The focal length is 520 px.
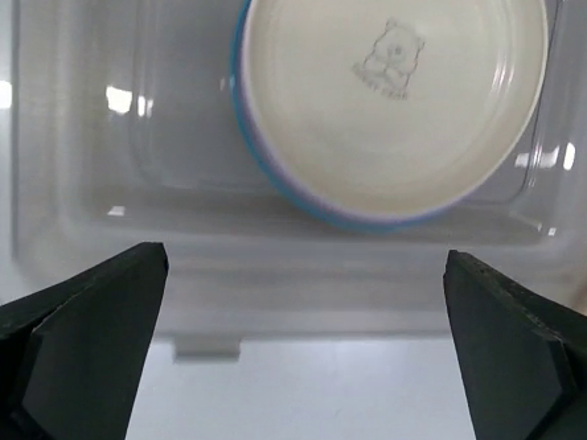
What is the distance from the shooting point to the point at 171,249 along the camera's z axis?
0.350 m

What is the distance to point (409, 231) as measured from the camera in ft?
1.272

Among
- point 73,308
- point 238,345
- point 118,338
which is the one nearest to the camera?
point 73,308

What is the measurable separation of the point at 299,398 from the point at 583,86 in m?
0.331

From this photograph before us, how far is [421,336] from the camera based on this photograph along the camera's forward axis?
1.357 ft

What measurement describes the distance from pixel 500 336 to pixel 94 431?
0.085 metres

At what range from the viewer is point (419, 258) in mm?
396

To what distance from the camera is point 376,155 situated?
33.3 centimetres

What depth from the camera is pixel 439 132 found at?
0.339 metres

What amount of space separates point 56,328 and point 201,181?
0.831 feet

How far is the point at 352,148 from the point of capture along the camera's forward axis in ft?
1.073

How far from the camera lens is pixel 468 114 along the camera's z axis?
1.106ft

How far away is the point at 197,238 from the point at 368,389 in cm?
18.4

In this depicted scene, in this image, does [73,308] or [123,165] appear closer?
[73,308]

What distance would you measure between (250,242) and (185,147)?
7.8 cm

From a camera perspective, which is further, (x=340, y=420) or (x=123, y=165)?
(x=340, y=420)

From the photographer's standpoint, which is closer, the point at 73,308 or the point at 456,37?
the point at 73,308

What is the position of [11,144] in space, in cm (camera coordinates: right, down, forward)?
(-16.6, -4.5, 31.2)

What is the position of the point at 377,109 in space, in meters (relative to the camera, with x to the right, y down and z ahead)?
(0.054, -0.071, 0.328)

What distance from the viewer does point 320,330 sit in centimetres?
39.1

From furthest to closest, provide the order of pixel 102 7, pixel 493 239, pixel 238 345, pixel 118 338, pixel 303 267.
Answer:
pixel 493 239, pixel 303 267, pixel 102 7, pixel 238 345, pixel 118 338

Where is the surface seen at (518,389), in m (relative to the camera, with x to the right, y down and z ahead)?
(0.040, 0.030, 0.091)

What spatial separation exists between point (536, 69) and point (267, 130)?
0.176m
